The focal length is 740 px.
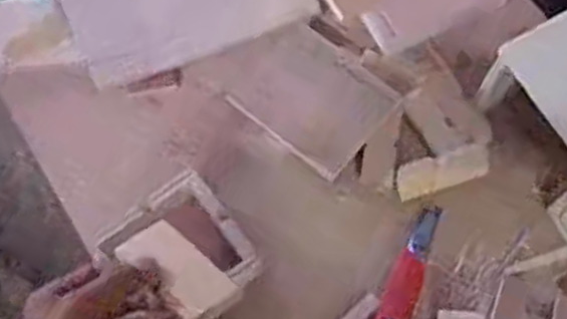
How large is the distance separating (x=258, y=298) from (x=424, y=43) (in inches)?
12.24

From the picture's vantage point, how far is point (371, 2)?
727 millimetres

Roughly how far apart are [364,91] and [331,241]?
15.7cm

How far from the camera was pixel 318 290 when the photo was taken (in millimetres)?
682

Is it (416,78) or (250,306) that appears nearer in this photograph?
(250,306)

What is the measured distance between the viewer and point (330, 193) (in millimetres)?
707

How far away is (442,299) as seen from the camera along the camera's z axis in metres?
0.674

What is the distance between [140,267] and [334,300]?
0.249 meters

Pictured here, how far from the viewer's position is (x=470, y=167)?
0.715m

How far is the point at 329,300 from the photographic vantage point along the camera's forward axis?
2.231 feet

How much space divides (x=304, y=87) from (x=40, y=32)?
0.895 feet

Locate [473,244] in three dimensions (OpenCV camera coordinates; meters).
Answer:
(0.179, 0.080, 0.694)

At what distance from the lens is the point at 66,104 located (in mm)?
727

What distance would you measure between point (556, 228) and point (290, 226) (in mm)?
253

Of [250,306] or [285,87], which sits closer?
[250,306]

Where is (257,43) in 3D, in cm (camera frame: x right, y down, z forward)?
(-2.6, -11.8, 75.1)

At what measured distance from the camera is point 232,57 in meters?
0.747

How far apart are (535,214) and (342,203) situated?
0.185 metres

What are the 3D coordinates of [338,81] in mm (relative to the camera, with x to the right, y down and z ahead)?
(56, -79, 745)

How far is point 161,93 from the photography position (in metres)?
0.737

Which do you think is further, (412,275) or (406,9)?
(406,9)
